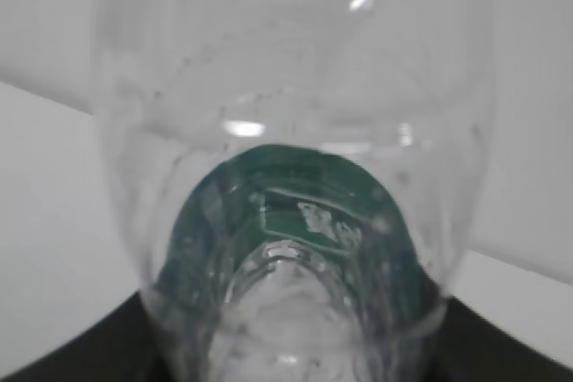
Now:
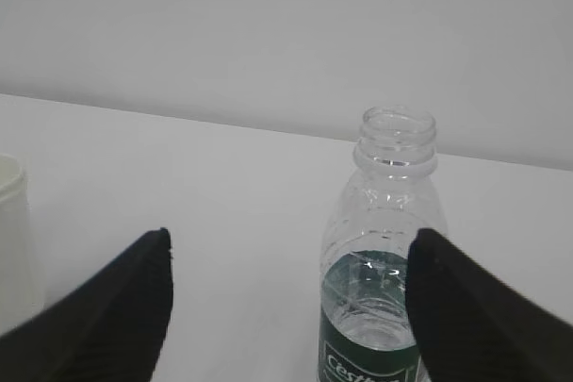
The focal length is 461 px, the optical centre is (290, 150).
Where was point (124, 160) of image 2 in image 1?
[31, 156]
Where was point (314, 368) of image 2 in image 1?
out of view
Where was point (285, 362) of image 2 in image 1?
out of view
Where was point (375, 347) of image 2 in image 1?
out of view
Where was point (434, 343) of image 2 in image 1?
on the gripper
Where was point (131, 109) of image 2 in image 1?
[55, 100]
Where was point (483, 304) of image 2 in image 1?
on the gripper
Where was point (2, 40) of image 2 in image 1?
out of view
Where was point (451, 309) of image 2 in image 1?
on the gripper
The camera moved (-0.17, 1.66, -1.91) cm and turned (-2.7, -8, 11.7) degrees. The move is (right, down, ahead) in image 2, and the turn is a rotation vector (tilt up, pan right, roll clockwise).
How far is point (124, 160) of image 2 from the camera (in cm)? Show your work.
Same point in image 1: (31, 156)
Lens distortion: small
With the camera's turn undone = (31, 156) rotated by (2.7, 8, -11.7) degrees = (114, 177)
Shift in y = 177 - 160 = 17 px
Pixels from centre = 177 - 150 = 27 px
Depth = (focal length * move down - pixels from centre * move ahead) / shift = (461 * 1.66 - 27 * (-1.91)) / 17 = (765.26 - (-51.57)) / 17 = 816.83 / 17 = 48.0 cm
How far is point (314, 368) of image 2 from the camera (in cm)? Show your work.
Same point in image 1: out of view, so can't triangulate
Estimated depth: about 27.6 cm
